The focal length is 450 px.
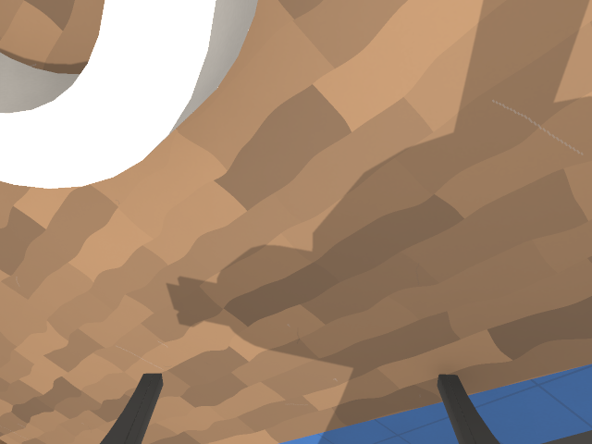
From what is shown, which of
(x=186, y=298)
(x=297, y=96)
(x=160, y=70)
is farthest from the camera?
(x=186, y=298)

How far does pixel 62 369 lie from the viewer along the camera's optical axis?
0.22 meters

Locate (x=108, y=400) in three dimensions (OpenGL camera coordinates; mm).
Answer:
(-93, -89, -223)

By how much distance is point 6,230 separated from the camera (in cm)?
16.0

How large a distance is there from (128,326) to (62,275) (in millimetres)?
31

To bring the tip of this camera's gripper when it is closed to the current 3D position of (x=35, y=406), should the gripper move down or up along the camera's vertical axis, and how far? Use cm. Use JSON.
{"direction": "down", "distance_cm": 5.3}

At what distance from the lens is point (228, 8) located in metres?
0.08

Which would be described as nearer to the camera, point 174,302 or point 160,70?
point 160,70

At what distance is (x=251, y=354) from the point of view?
0.17 metres

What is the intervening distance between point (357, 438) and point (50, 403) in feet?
0.55

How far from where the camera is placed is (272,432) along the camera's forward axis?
19.9 cm

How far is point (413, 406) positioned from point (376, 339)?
0.04 m

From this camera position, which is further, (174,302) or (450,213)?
(174,302)

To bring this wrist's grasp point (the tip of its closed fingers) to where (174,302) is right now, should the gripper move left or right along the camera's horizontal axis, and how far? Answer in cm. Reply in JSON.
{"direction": "left", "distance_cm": 4.4}

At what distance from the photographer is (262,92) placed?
0.339 ft

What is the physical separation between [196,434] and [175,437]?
17 millimetres

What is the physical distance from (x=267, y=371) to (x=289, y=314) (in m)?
0.04

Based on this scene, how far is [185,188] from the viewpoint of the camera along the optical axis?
0.13 meters

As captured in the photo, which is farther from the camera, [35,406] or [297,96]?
[35,406]

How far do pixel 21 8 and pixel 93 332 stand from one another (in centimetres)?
12.7

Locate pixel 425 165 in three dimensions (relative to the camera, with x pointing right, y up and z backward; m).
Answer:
(0.030, 0.013, -0.104)

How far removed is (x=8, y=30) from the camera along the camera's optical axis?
0.363ft

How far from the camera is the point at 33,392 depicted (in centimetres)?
24.1

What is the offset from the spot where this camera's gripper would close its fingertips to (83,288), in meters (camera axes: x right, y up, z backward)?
(-0.081, 0.026, -0.024)

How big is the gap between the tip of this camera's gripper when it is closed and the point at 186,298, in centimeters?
4.8

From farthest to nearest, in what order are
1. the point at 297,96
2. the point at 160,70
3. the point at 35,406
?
1. the point at 35,406
2. the point at 297,96
3. the point at 160,70

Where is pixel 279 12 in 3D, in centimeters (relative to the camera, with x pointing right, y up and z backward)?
(-0.3, 4.3, -9.2)
